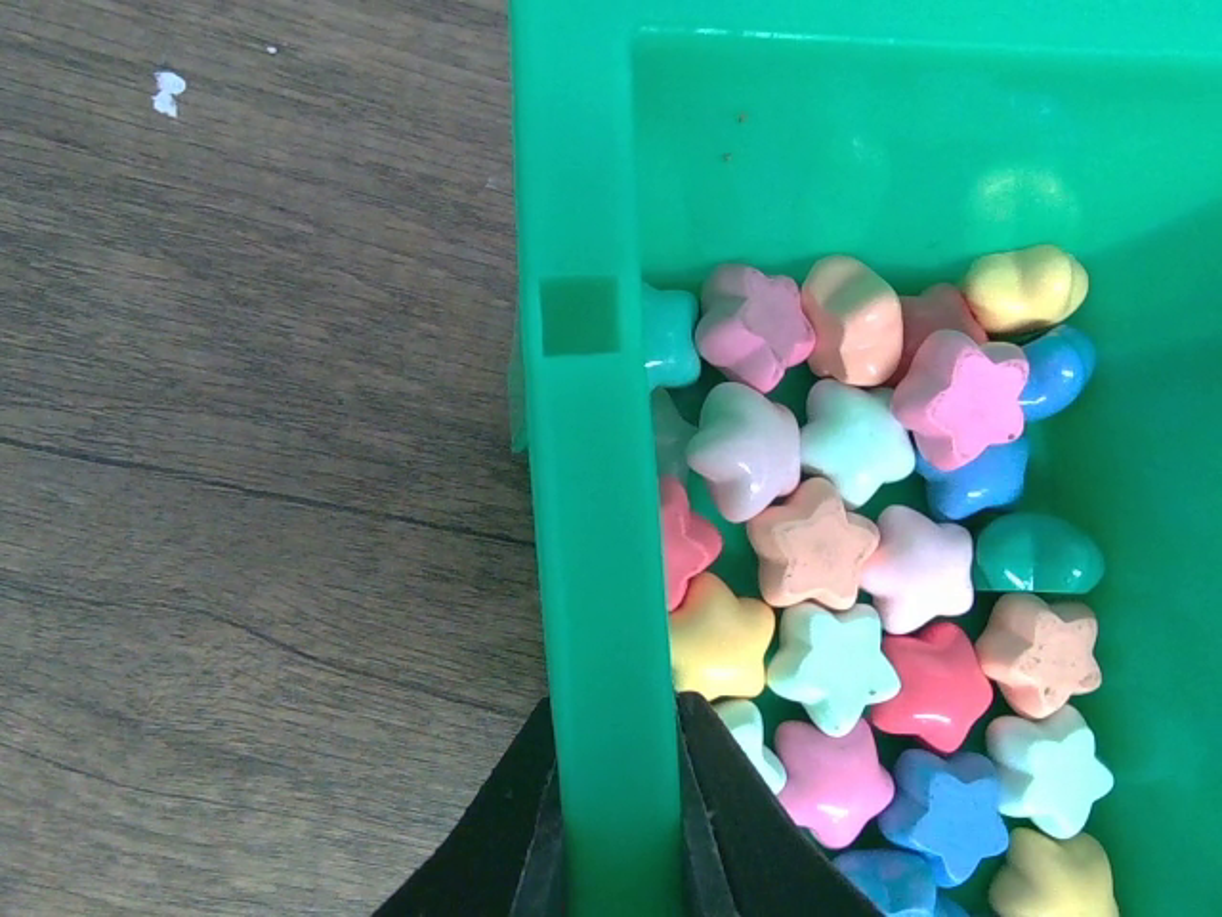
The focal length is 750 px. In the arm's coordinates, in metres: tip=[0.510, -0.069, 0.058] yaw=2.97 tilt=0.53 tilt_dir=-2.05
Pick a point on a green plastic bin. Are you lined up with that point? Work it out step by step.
Green plastic bin: pixel (905, 134)
Going straight down, the gripper lands at: (623, 737)
Gap right in the image ≈ 0.041 m
Gap up in the image ≈ 0.080 m
Image right, in the arm's axes = (cos(yaw), sin(yaw)) = (cos(2.97), sin(2.97)) = (-0.985, 0.171)
Image up, in the arm's axes = (-sin(yaw), cos(yaw)) = (-0.171, -0.985)
Move = gap right × image right + gap up × image up = 0.041 × (-0.985, 0.171) + 0.080 × (-0.171, -0.985) = (-0.054, -0.072) m
Target = tip + move = (0.510, -0.069) + (-0.054, -0.072) = (0.456, -0.141) m
Length of the move = √((-0.054)² + (-0.072)²) = 0.090 m
Lined up (within 0.02 m)? 0.090 ≥ 0.02, so no
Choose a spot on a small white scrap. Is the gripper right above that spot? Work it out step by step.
Small white scrap: pixel (172, 85)
Going straight down, the gripper lands at: (623, 737)
Gap right in the image ≈ -0.073 m
Gap up in the image ≈ 0.106 m
Image right, in the arm's axes = (cos(yaw), sin(yaw)) = (cos(2.97), sin(2.97)) = (-0.985, 0.171)
Image up, in the arm's axes = (-sin(yaw), cos(yaw)) = (-0.171, -0.985)
Move = gap right × image right + gap up × image up = -0.073 × (-0.985, 0.171) + 0.106 × (-0.171, -0.985) = (0.054, -0.117) m
Target = tip + move = (0.510, -0.069) + (0.054, -0.117) = (0.564, -0.186) m
Length of the move = √(0.054² + (-0.117)²) = 0.129 m
Lined up (within 0.02 m)? 0.129 ≥ 0.02, so no
